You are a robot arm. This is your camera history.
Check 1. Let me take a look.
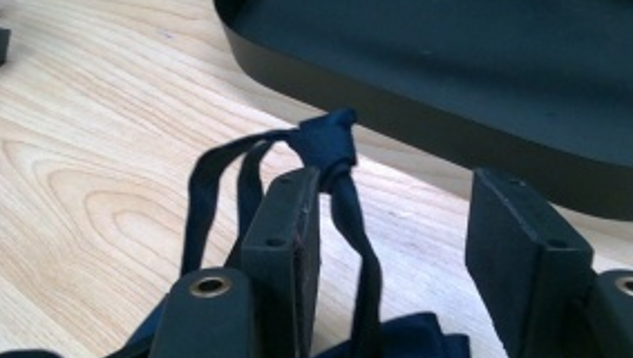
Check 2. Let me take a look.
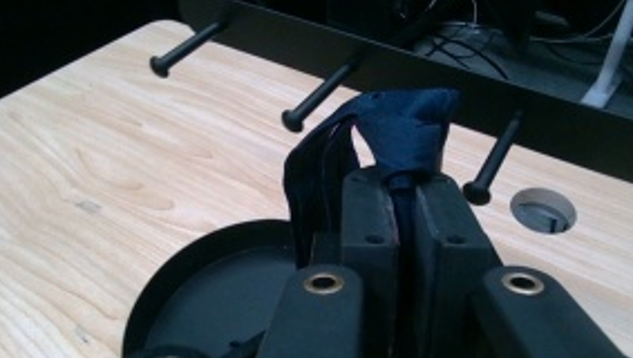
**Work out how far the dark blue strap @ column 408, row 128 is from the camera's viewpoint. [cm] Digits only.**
10.4

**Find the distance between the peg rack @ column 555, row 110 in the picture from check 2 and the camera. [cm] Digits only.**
15.2

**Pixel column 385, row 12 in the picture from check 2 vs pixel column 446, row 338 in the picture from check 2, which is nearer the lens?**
pixel column 446, row 338 in the picture from check 2

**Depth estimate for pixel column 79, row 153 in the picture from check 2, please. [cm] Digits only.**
47.4

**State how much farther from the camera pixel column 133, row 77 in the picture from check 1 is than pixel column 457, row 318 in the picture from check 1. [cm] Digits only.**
12.6

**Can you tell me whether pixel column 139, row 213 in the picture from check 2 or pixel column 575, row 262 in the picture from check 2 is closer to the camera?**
pixel column 575, row 262 in the picture from check 2

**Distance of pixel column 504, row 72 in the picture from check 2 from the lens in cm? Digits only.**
162.0

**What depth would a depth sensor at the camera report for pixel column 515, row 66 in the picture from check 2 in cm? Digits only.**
164.6

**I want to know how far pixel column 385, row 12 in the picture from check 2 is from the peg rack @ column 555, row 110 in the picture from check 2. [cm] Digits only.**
152.5

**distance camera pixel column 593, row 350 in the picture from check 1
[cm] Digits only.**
6.5

